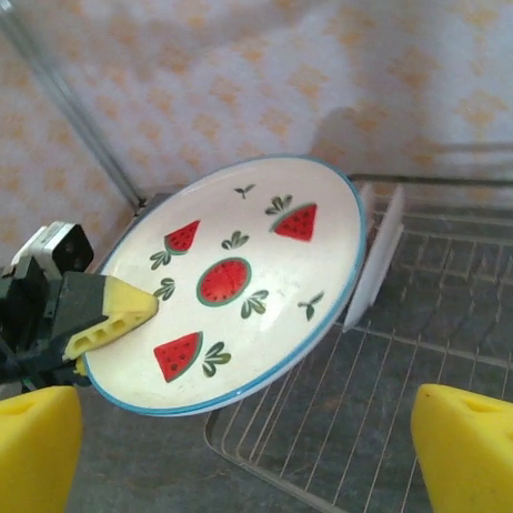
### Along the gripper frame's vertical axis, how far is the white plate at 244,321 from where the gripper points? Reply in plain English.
For the arm to point straight at the white plate at 244,321, its up/down shift in the gripper's frame is 8.0 centimeters down.

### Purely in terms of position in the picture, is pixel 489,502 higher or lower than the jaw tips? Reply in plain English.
Pixel 489,502 is lower in the picture.

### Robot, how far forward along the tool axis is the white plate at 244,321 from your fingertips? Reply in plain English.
Ignoring sideways offset, the white plate at 244,321 is ahead of the fingertips along the approach axis by 13.9 centimeters.

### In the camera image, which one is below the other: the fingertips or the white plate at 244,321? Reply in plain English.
The fingertips appear below the white plate at 244,321 in the camera image.

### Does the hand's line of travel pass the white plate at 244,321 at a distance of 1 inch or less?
nope

